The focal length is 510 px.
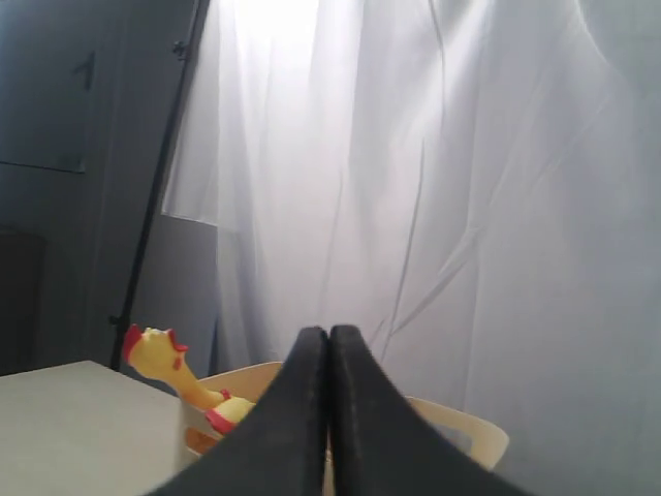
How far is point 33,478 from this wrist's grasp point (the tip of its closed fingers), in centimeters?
71.6

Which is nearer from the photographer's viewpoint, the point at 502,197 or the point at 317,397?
the point at 317,397

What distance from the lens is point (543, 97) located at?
786 mm

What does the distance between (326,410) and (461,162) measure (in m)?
0.807

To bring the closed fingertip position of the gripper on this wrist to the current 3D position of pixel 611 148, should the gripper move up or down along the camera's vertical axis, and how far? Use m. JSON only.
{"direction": "up", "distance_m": 0.144}

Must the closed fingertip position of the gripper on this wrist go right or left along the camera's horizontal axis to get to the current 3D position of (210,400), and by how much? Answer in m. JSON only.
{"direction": "left", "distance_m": 0.142}

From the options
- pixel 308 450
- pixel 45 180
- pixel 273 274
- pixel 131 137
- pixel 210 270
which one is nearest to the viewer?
pixel 308 450

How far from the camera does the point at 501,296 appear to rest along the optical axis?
2.652ft

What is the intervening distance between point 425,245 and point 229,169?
58.5 cm

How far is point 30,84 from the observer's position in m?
2.017

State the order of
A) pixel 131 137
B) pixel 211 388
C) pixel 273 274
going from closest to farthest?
pixel 211 388 → pixel 273 274 → pixel 131 137

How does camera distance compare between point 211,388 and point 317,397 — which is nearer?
point 317,397

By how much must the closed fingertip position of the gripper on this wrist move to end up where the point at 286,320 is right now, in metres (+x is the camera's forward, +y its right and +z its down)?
(0.962, -0.089, 0.168)

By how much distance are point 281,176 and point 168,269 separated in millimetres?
583

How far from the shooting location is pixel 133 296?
1267mm

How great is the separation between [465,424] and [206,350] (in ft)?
2.880

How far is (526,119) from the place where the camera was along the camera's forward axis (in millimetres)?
800

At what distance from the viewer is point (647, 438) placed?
0.690m

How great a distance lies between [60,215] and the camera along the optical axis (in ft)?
6.108

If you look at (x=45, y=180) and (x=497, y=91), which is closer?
(x=497, y=91)

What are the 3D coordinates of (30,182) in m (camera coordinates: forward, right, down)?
(1.988, -1.154, -0.172)

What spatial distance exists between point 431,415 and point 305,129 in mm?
621

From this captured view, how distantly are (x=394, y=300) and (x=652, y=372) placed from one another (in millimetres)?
396

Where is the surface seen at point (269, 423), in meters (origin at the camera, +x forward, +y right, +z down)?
(0.077, -0.009, 0.030)

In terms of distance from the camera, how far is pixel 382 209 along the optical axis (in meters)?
0.943

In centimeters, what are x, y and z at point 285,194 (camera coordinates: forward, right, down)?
(109.6, -9.3, -6.9)

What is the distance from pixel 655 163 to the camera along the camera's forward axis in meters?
0.699
